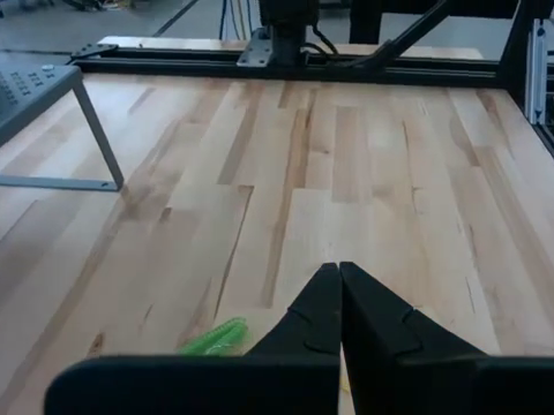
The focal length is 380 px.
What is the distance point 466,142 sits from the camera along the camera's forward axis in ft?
1.557

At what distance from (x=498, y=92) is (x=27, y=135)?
2.303 feet

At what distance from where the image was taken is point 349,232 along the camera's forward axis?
1.201ft

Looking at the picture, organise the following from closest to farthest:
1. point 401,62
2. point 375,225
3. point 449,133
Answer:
point 375,225
point 449,133
point 401,62

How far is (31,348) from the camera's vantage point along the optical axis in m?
0.293

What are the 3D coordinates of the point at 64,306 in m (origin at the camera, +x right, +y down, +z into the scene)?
(-0.175, 0.082, 0.320)

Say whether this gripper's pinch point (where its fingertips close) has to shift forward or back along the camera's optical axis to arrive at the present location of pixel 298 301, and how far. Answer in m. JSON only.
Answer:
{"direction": "back", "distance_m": 0.030}

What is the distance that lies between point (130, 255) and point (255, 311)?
0.447ft

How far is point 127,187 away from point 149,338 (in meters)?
0.202

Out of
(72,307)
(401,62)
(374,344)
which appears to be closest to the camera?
(374,344)

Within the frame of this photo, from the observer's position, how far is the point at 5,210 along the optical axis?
1.361 ft

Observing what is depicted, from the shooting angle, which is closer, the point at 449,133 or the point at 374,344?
the point at 374,344

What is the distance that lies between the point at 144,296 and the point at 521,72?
614mm

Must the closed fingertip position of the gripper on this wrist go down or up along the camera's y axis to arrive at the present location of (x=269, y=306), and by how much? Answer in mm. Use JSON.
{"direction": "down", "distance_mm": 61}

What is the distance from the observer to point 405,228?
1.200ft

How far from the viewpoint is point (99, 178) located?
1.476 ft

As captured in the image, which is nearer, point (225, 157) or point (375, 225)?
point (375, 225)

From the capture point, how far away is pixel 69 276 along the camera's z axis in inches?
13.54

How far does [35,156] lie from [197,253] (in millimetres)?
287

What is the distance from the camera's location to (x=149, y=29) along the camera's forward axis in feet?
11.375

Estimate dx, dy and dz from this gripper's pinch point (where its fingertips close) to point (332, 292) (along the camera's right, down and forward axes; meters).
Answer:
(-0.006, -0.001, -0.025)

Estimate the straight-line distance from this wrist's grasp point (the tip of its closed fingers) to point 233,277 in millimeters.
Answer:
235

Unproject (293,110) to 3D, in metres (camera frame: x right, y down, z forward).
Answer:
(0.026, -0.144, 0.555)

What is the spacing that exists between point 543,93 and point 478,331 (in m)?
0.420

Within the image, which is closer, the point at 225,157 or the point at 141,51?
the point at 225,157

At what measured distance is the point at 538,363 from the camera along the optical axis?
33 mm

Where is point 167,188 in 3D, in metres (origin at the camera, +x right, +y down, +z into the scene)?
(-0.122, -0.021, 0.432)
